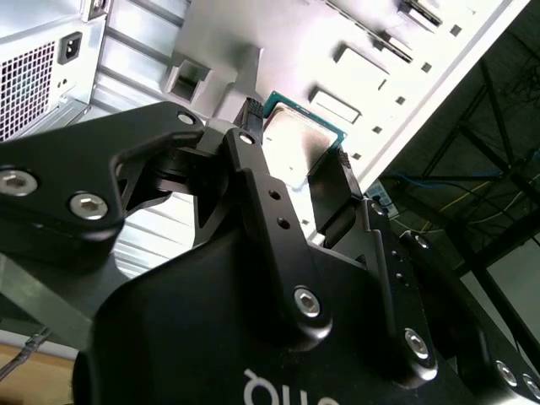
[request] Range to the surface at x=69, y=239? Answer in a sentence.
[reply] Along the camera's viewing axis, the surface at x=69, y=239 is 6.1 cm out.
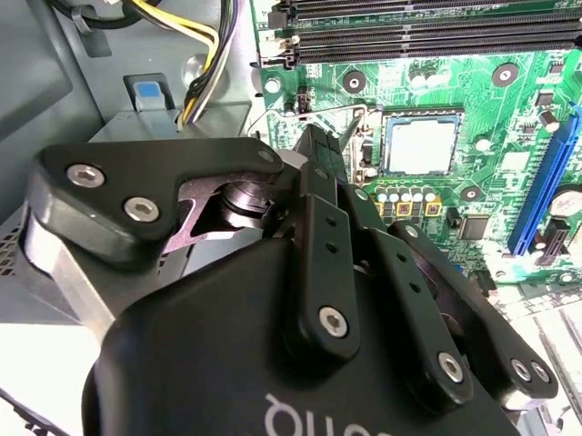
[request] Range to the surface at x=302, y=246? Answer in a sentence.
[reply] Along the camera's viewing axis, the surface at x=302, y=246 is 8.6 cm out.
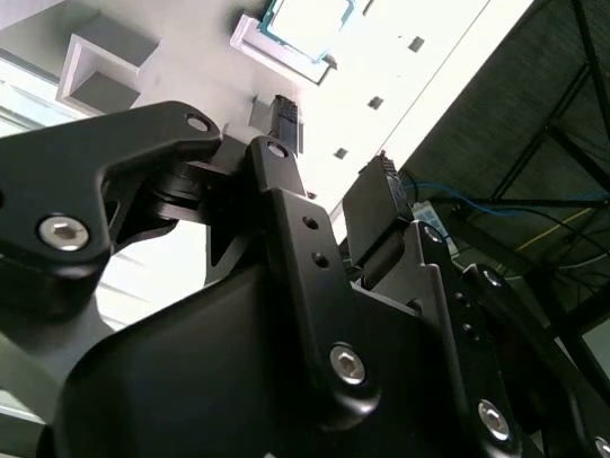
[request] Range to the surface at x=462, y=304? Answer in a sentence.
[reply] Along the camera's viewing axis, the surface at x=462, y=304 is 10.1 cm out.
